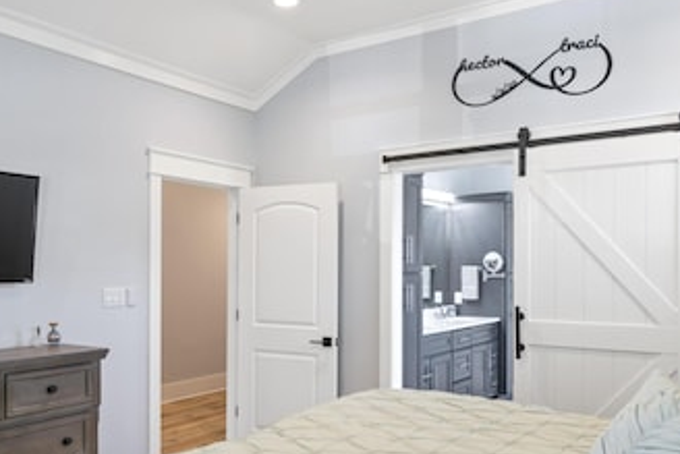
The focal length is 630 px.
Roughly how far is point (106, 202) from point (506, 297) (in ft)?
14.7

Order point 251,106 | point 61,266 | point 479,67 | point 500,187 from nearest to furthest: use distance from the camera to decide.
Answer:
1. point 61,266
2. point 479,67
3. point 251,106
4. point 500,187

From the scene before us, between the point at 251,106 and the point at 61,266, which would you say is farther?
the point at 251,106

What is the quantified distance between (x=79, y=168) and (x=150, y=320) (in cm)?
107

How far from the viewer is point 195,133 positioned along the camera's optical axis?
176 inches

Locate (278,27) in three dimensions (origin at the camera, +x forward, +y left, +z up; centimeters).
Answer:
(440, 44, 134)

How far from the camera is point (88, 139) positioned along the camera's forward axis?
146 inches

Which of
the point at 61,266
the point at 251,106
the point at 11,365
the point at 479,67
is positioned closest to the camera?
the point at 11,365

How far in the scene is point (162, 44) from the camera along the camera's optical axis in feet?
13.3

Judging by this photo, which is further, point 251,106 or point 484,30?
point 251,106

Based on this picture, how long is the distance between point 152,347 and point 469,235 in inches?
160

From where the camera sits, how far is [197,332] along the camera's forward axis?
270 inches

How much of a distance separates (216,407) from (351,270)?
2.66m

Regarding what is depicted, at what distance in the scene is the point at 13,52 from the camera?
3329mm

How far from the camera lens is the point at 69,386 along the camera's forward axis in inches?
116

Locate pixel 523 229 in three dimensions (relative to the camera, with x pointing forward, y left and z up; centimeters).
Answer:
(393, -108, -3)

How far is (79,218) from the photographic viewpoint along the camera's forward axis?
3.61 metres

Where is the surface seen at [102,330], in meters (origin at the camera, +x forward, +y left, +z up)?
(3.69, 1.46, -0.64)

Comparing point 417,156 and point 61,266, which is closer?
point 61,266

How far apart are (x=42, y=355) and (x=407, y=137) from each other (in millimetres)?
2687

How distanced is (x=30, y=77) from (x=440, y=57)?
252 centimetres

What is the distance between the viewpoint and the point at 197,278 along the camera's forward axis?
274 inches

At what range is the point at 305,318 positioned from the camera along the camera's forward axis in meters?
4.42
